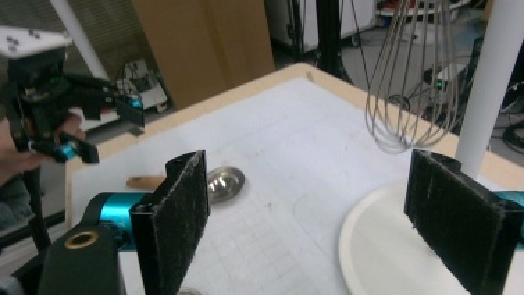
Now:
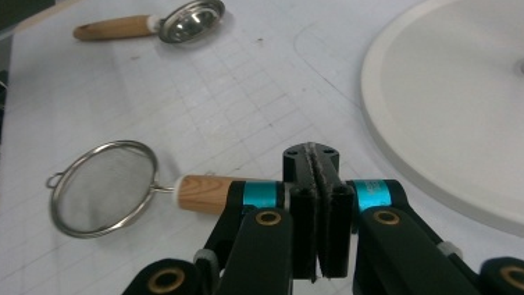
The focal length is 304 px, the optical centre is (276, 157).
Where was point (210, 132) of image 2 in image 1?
[238, 279]
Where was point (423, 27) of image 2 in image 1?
[375, 210]
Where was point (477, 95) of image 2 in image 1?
[406, 266]
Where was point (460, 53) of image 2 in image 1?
[397, 234]
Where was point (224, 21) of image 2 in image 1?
[243, 186]
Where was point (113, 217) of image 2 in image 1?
out of view
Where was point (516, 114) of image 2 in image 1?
[427, 282]
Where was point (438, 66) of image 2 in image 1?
[384, 242]
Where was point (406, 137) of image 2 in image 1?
[366, 294]
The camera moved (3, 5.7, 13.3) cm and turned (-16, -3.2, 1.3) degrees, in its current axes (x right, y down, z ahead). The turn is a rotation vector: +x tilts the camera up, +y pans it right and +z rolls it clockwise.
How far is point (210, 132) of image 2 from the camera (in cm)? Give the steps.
Same point in image 1: (238, 279)
Lens distortion: small
Corrected for the turn = (238, 279) rotated by (16, 3.2, -1.3) degrees = (259, 188)
Parallax in y = 188 - 132 = 56 px
Pixels from centre = 188 - 157 = 31 px
Depth = (focal length × move down - pixels from centre × move ahead) / parallax = (304 × 5.7 - 31 × 13.3) / 56 = (1732.8 - 412.3) / 56 = 1320.5 / 56 = 23.6 cm
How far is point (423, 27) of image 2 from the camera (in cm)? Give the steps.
Same point in image 1: (375, 210)
Lens distortion: small
Corrected for the turn = (375, 210) rotated by (16, 3.2, -1.3) degrees = (394, 122)
Parallax in y = 122 - 27 = 95 px
Pixels from centre = 122 - 157 = -35 px
Depth = (focal length × move down - pixels from centre × move ahead) / parallax = (304 × 5.7 - (-35) × 13.3) / 95 = (1732.8 - (-465.5)) / 95 = 2198.3 / 95 = 23.1 cm
